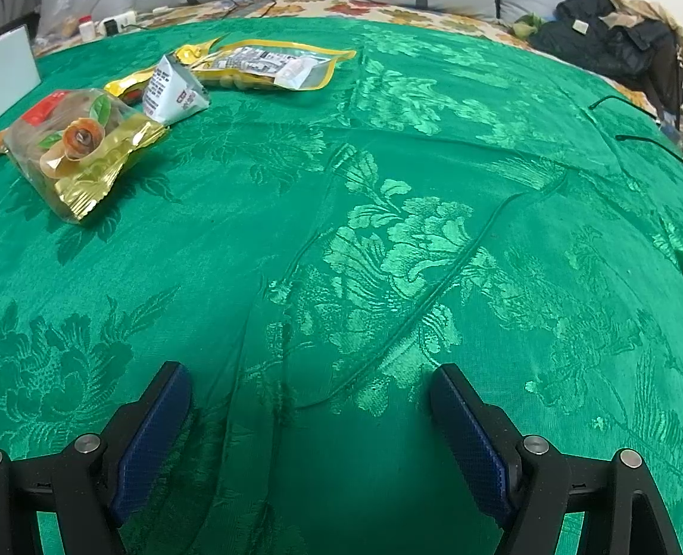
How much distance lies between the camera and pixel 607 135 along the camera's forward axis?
0.28 metres

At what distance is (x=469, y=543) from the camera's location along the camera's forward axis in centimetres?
8.7

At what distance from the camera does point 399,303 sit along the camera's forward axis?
143 millimetres

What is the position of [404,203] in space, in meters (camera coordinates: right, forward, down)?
(0.032, 0.181, -0.037)

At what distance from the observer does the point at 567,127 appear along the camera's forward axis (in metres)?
0.27

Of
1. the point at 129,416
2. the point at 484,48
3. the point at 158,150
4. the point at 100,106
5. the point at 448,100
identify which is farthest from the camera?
the point at 484,48

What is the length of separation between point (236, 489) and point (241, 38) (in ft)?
1.55

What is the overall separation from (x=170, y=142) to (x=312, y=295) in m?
0.16

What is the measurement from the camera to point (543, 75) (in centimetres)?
37.8

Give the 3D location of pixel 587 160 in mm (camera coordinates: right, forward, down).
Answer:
(200, 236, -91)

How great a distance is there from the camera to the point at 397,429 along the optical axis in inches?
4.41

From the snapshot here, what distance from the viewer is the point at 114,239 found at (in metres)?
0.15

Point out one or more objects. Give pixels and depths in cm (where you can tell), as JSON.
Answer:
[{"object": "yellow-edged packet", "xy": [268, 65], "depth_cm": 25.0}, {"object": "grey-white packet", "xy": [172, 92], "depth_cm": 20.9}, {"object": "gold bag", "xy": [78, 145], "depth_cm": 14.1}, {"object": "eyeglasses", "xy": [655, 142]}]

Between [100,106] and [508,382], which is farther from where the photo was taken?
[100,106]

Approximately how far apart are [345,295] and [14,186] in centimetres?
25.4

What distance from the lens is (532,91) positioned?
32.3cm

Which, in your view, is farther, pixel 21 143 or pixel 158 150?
pixel 158 150

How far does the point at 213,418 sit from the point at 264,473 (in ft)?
0.08
